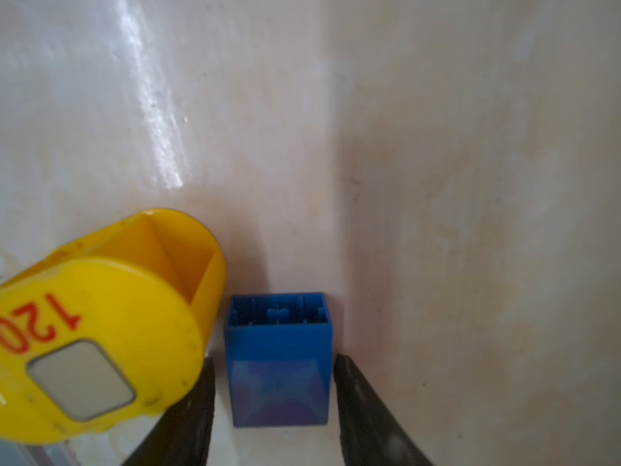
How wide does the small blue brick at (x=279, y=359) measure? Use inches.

The small blue brick at (x=279, y=359): about 1.3 in.

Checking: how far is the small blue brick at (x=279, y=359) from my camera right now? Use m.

Roughly 0.078 m.

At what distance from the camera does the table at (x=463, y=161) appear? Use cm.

It's roughly 7.5 cm from the lens.

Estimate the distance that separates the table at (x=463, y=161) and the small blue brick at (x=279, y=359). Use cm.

It's about 7.7 cm.

